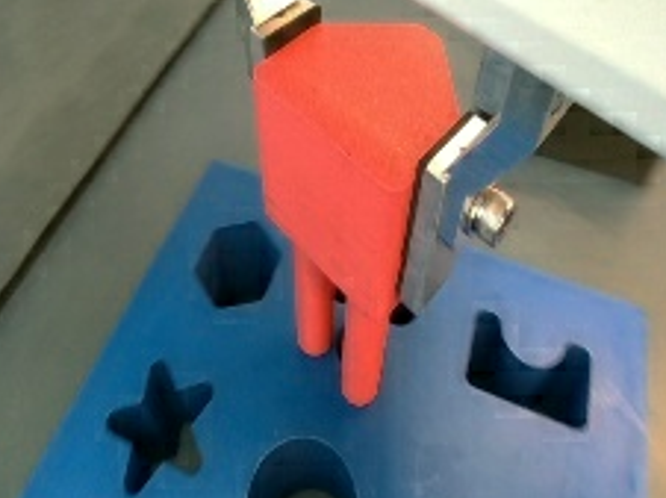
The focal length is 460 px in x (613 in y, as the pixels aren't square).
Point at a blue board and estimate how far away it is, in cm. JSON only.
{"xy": [499, 464], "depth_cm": 18.1}
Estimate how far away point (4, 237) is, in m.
0.289
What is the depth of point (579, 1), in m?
0.065
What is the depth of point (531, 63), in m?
0.071
